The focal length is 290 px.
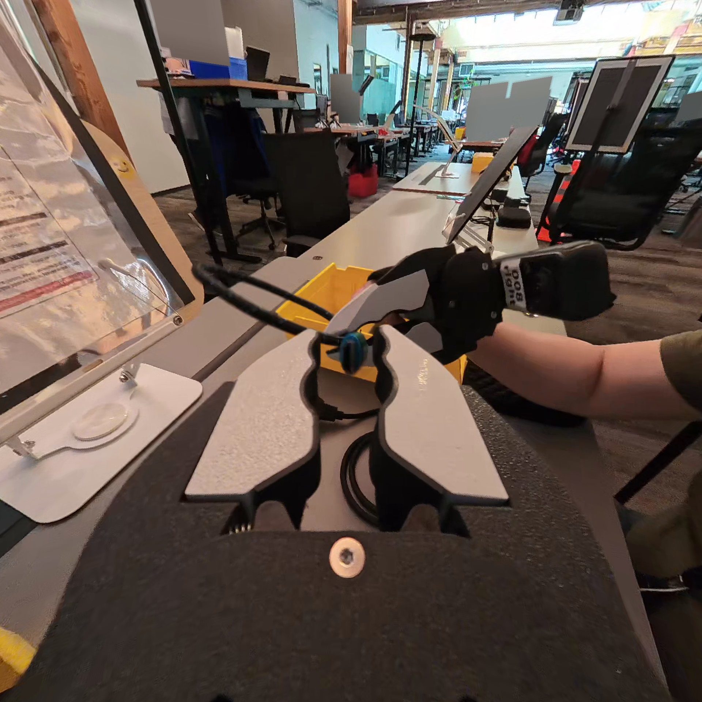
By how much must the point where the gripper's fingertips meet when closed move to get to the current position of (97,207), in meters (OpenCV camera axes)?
(-0.269, -0.144, 0.170)

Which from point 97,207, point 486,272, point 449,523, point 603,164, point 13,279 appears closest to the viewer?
point 449,523

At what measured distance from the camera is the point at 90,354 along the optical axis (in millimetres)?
300

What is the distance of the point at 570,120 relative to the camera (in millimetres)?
1375

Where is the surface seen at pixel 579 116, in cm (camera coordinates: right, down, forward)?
(103.6, -106.4, 133.4)

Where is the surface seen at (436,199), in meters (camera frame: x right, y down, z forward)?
(0.470, -0.836, 1.628)

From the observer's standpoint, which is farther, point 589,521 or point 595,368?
point 595,368

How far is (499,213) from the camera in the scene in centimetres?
129.9

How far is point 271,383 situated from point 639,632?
0.392 m

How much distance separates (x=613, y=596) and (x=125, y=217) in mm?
461

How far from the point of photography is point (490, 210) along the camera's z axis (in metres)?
1.454

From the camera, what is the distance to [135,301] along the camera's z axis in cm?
34.0

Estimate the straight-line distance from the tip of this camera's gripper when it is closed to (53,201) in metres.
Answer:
0.345

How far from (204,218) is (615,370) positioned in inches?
83.04

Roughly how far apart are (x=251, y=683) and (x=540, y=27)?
766.7 centimetres

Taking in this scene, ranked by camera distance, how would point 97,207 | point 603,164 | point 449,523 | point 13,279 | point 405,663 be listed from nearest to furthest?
point 405,663
point 449,523
point 13,279
point 97,207
point 603,164

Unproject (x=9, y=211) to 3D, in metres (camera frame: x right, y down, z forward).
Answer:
(-0.299, -0.123, 0.258)

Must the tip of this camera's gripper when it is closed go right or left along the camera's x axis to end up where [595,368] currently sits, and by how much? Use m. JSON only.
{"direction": "right", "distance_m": 0.305}

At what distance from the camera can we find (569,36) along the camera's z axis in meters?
4.670

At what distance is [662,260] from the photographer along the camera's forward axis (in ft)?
8.876

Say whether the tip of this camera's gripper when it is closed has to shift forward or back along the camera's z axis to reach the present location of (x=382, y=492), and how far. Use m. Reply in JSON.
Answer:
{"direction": "back", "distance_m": 0.067}

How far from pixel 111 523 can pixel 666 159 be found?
2.335m

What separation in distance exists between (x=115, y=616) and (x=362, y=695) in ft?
0.119

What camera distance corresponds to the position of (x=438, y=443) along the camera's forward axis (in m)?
0.075

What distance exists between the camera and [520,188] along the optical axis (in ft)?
5.769

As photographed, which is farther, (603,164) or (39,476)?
(603,164)

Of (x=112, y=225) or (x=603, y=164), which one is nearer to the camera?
(x=112, y=225)
